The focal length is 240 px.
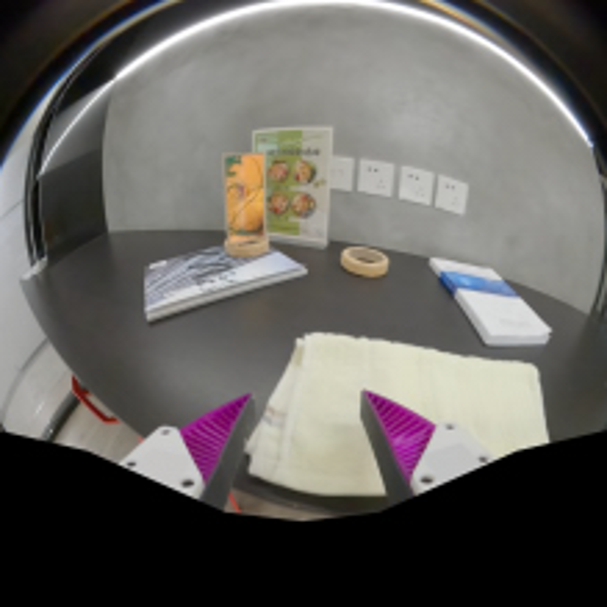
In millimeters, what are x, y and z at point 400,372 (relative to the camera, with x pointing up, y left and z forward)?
(-75, -105, 241)

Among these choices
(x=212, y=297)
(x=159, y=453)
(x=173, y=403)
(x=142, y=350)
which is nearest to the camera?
(x=159, y=453)

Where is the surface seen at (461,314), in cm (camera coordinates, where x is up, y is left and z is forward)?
(-2.0, -28.3, 36.7)

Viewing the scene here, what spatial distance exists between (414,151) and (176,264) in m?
0.623

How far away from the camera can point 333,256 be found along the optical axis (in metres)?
0.561

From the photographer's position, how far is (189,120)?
53.6 centimetres

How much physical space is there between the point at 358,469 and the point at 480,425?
0.459 feet

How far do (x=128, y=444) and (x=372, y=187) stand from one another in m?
1.264

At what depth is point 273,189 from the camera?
56.6 centimetres

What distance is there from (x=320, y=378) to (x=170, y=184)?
2.639 ft

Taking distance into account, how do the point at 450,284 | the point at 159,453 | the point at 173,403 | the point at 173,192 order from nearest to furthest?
1. the point at 159,453
2. the point at 173,403
3. the point at 450,284
4. the point at 173,192

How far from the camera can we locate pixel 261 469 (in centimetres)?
15.5

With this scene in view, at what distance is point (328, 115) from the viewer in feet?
1.535

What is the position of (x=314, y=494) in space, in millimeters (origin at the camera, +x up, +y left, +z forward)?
(-151, -9, 146)

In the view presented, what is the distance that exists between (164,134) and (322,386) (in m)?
0.902

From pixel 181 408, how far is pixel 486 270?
0.707 m

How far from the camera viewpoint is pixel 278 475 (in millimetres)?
151

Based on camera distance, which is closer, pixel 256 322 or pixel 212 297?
pixel 256 322

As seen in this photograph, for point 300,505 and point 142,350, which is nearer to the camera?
point 300,505

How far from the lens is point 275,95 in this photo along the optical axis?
1.515 feet

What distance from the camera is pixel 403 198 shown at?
0.531 metres

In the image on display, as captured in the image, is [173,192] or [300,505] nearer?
[300,505]

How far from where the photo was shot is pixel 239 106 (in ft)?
1.621
